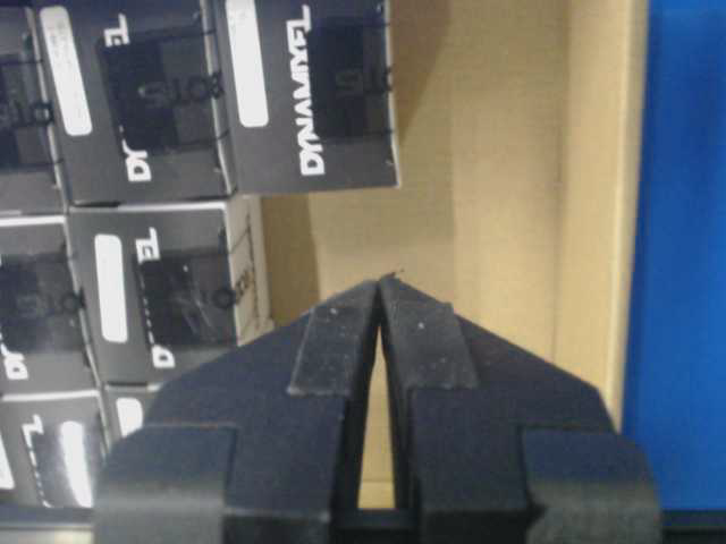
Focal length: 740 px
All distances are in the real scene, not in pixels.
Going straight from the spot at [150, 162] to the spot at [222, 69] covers 3.5 centimetres.
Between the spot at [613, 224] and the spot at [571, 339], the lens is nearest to the spot at [613, 224].
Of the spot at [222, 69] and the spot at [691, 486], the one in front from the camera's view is the spot at [222, 69].
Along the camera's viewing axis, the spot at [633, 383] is 29.1 centimetres out.
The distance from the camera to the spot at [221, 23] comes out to 20.6 centimetres.
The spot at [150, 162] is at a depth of 21.9 centimetres.
